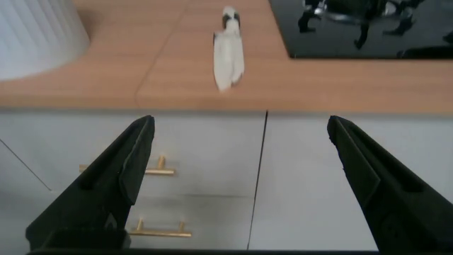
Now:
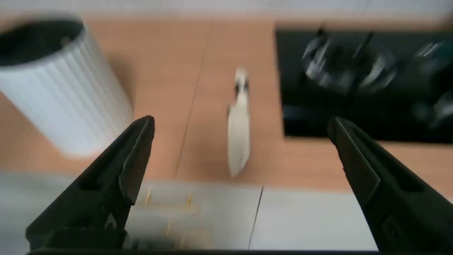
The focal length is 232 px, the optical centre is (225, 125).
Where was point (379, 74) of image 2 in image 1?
[394, 11]
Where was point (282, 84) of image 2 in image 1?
[281, 20]
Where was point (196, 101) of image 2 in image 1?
[174, 35]
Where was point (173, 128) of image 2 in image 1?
[141, 54]
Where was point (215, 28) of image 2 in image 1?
out of view
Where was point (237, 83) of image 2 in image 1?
[226, 20]
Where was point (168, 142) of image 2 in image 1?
[131, 65]
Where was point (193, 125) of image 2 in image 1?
[168, 51]
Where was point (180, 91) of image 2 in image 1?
[155, 29]
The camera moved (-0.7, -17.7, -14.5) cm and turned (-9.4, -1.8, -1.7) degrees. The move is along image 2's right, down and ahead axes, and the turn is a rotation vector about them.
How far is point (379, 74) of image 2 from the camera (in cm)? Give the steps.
In image 1: (394, 11)
Lens distortion: small
Corrected for the turn = (394, 11) rotated by (9.4, 1.8, 1.7) degrees = (428, -39)
Shift in y = -39 - 74 = -113 px
Pixels from centre = -39 - 125 = -164 px
Depth = (focal length * move down - pixels from centre * move ahead) / shift = (232 * (-17.7) - (-164) * (-14.5)) / (-113) = (-4106.4 - 2378) / (-113) = -6484.4 / (-113) = 57.4 cm
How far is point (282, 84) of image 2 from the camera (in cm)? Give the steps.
In image 1: (281, 20)
Lens distortion: small
Corrected for the turn = (281, 20) rotated by (9.4, 1.8, 1.7) degrees = (299, -29)
Shift in y = -29 - 84 = -113 px
Pixels from centre = -29 - 125 = -154 px
Depth = (focal length * move down - pixels from centre * move ahead) / shift = (232 * (-17.7) - (-154) * (-14.5)) / (-113) = (-4106.4 - 2233) / (-113) = -6339.4 / (-113) = 56.1 cm
